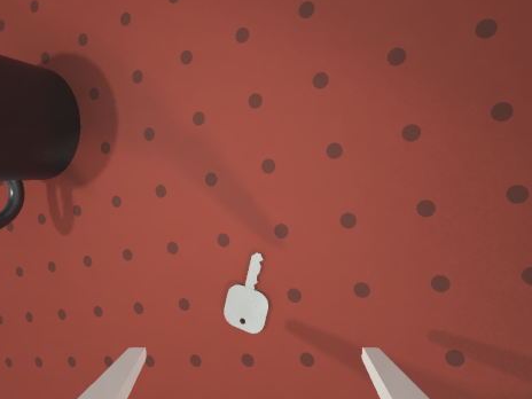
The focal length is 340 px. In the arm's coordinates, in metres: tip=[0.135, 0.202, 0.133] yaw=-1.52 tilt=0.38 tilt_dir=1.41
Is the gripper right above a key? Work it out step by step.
Key: at (248, 300)
Where the gripper would land: (292, 300)
Offset right in the image ≈ -0.027 m
Offset up in the image ≈ -0.004 m
Image right, in the arm's axes = (cos(yaw), sin(yaw)) = (cos(-1.52), sin(-1.52)) = (0.051, -0.999)
Image up, in the arm's axes = (-sin(yaw), cos(yaw)) = (0.999, 0.051)
Move = offset right × image right + offset up × image up = -0.027 × (0.051, -0.999) + (-0.004) × (0.999, 0.051) = (-0.005, 0.027) m
Target = tip + move = (0.135, 0.202) + (-0.005, 0.027) = (0.130, 0.229) m
Length of the move = √((-0.005)² + 0.027²) = 0.027 m
Lined up (within 0.02 m)? 0.027 ≥ 0.02, so no
